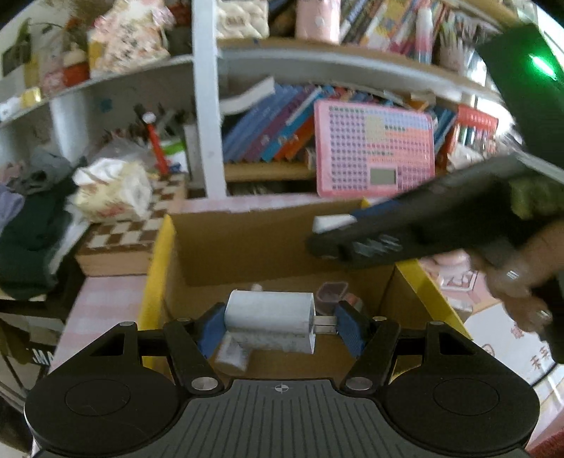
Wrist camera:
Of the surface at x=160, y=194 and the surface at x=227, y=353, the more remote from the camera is the surface at x=160, y=194.
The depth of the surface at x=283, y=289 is 0.342 m.
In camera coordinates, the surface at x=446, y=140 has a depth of 0.617 m.
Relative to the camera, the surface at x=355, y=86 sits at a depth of 0.528 m.
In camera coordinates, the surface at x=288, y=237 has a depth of 0.319 m.
